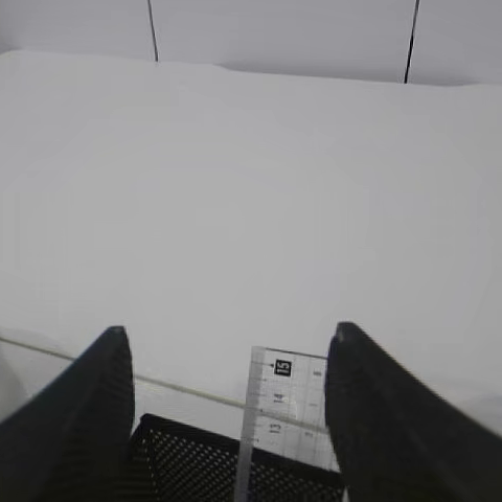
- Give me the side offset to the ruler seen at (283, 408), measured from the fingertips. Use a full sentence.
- Compared with the fingertips, the ruler seen at (283, 408) sits off to the side by 1.8 centimeters to the right.
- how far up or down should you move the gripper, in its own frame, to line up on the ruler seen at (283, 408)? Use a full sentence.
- In the tool frame, the vertical correction needed to align with the ruler seen at (283, 408) is 4.3 centimeters down.
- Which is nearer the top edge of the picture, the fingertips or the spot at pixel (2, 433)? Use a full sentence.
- The fingertips are closer to the top edge than the spot at pixel (2, 433).
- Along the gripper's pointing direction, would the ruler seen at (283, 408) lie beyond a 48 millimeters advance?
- No
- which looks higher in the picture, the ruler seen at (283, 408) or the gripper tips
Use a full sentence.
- The gripper tips are higher in the picture.
